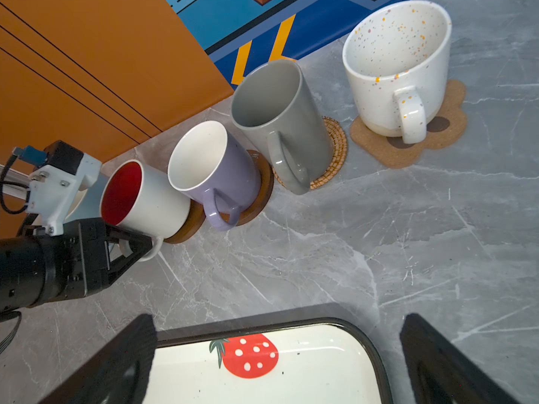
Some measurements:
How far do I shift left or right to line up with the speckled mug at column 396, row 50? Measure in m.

right by 0.129

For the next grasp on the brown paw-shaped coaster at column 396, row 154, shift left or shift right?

right

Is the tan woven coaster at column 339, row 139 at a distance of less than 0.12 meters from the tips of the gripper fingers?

Nope

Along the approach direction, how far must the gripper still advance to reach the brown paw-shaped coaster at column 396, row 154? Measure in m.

0.200

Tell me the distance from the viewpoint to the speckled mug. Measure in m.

0.275

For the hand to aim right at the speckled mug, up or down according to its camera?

up

